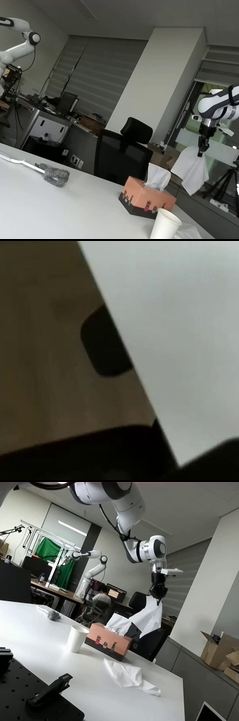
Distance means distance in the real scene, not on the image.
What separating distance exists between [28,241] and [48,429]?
49.1 centimetres

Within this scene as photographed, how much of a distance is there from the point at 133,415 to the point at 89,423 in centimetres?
12.9

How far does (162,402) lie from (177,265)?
137mm

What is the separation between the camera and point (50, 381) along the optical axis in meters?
1.615

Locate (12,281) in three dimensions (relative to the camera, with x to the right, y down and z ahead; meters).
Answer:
(-0.272, -0.208, 1.651)

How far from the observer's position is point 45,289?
159.9cm

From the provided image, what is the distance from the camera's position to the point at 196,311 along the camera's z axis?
1.887 feet

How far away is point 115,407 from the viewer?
4.971 ft

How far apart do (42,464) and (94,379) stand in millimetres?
838

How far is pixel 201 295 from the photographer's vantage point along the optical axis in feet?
1.872

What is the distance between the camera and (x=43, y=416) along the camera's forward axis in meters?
1.634

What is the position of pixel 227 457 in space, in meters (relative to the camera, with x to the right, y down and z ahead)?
(0.021, 0.019, 0.116)

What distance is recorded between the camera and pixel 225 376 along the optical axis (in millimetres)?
566

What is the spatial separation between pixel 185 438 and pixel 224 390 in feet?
0.218

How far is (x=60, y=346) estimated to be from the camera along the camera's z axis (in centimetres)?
158.9

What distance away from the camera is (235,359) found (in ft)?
1.834

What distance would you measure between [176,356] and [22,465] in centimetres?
22.5

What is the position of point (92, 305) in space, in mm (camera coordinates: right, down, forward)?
(-64, -138, 1533)
